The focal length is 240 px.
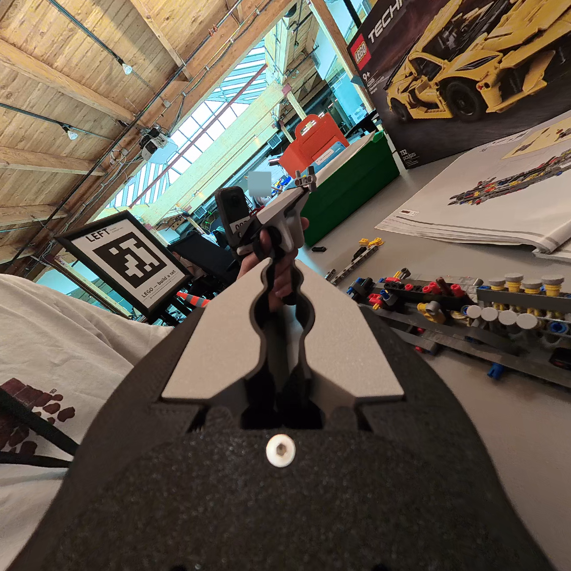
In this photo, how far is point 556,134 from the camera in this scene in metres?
0.258

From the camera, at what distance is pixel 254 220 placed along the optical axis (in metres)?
0.289

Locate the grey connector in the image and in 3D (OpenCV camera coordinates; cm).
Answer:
(304, 179), at (1.9, -10.9, 24.6)

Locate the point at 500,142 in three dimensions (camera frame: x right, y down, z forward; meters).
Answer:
(0.312, -0.208, 0.348)

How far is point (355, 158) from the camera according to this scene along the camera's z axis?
51.8 centimetres

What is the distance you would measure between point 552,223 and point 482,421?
154 millimetres

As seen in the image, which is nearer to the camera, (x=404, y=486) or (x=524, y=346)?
(x=404, y=486)

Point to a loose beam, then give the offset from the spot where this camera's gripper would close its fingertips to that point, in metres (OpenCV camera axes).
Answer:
[355,263], offset (0.105, -0.018, 0.205)

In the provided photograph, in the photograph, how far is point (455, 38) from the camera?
0.315 m

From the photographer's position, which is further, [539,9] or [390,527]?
[539,9]

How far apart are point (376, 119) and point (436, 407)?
3798 mm

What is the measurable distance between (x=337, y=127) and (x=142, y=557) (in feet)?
5.440

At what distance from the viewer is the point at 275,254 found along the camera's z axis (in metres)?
0.313

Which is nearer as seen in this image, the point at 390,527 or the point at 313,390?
the point at 390,527

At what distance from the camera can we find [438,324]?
18.4 cm

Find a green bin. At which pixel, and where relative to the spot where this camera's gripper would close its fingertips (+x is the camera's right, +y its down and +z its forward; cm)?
[348, 176], offset (14.2, -22.8, 38.0)

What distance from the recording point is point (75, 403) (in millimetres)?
268

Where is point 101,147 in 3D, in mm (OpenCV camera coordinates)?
(-3289, -2465, 4283)

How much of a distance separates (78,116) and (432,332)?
5.186m

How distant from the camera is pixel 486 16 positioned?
0.916 ft
